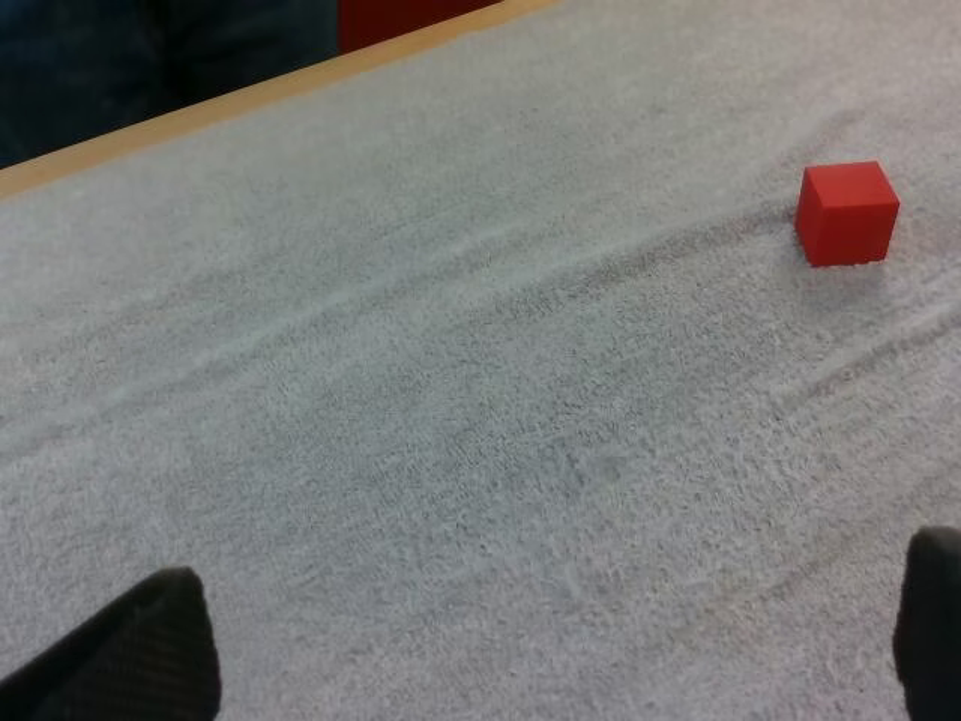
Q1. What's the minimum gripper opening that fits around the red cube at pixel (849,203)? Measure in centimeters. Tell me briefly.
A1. In reality, the red cube at pixel (849,203) is 5.0 cm wide.

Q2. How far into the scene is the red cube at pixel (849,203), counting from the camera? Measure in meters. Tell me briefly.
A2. The camera sees the red cube at pixel (849,203) at a depth of 0.450 m.

